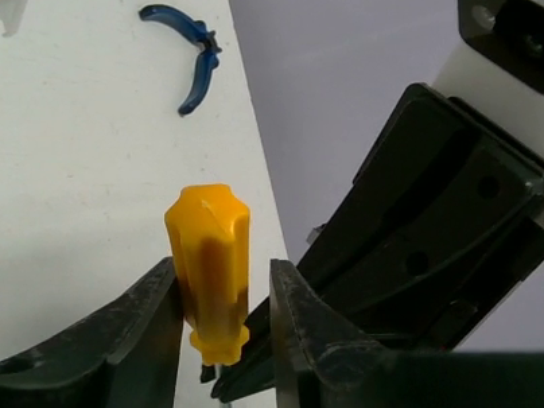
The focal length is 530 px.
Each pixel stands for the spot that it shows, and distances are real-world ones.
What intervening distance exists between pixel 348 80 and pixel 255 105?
0.147 metres

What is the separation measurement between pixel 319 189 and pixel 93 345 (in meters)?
0.723

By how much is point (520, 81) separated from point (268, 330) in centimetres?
11.4

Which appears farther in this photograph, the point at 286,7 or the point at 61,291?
the point at 286,7

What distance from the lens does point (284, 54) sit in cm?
79.9

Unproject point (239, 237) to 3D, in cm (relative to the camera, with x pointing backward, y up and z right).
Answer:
(-11.0, -0.7, -0.7)

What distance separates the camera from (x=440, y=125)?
17.6 cm

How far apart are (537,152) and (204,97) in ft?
1.446

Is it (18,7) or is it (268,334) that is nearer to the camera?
(268,334)

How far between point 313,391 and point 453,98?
0.151 meters

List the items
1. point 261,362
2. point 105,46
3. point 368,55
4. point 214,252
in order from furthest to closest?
point 368,55 → point 105,46 → point 261,362 → point 214,252

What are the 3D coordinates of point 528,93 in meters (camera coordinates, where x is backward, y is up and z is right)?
(-0.170, 0.035, 0.081)

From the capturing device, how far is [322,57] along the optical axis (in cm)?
78.0

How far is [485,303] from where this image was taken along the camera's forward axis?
19.8 centimetres

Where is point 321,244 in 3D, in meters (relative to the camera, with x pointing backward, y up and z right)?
(-0.190, -0.014, 0.017)

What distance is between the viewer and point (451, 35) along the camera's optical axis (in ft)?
2.360

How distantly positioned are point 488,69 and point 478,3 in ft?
0.074

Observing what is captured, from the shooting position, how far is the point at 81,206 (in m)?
0.377

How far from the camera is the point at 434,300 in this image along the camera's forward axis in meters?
0.194

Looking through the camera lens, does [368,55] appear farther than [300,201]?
No

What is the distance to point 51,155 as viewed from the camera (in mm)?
360

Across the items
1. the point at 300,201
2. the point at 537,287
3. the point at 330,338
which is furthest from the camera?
the point at 300,201

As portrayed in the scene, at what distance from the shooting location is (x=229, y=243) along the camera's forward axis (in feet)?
0.357
